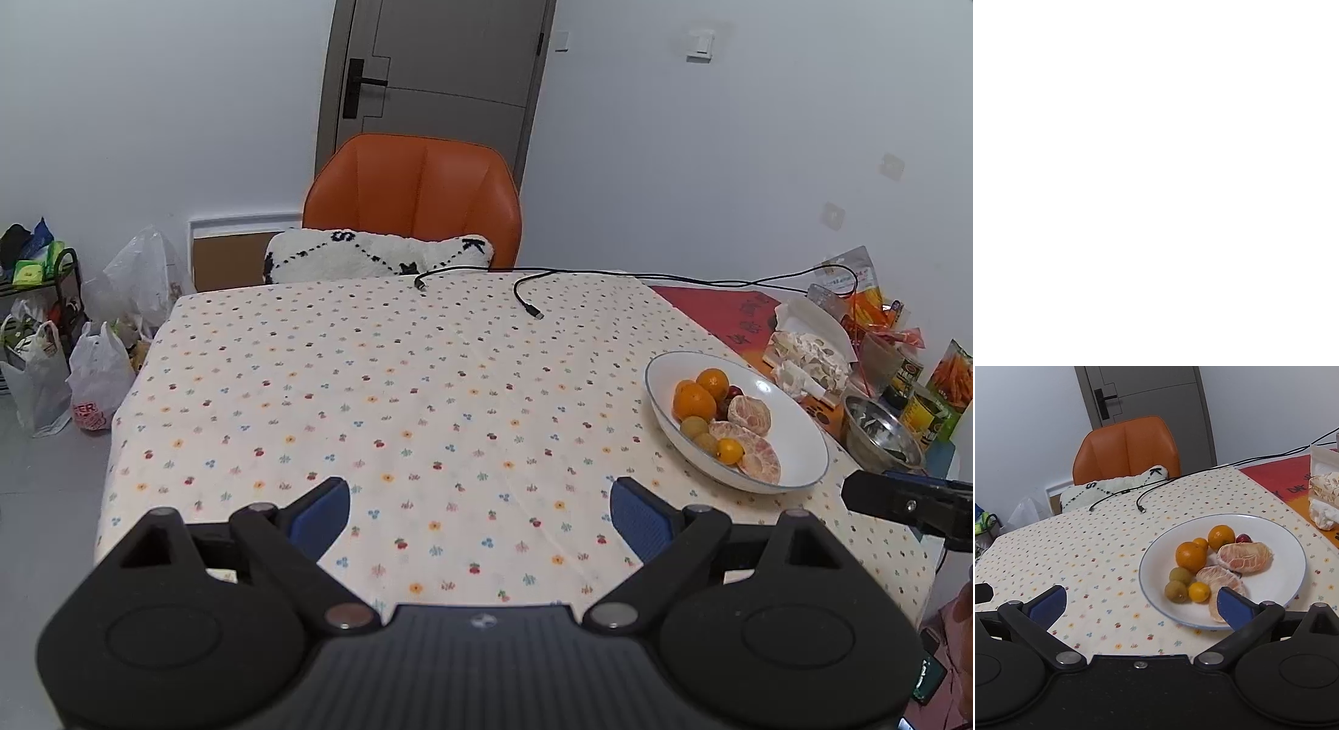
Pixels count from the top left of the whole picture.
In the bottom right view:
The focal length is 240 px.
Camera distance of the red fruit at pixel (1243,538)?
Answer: 31.4 cm
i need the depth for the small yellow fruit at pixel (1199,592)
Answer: 26.1 cm
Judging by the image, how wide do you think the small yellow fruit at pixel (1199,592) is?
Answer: 2.6 cm
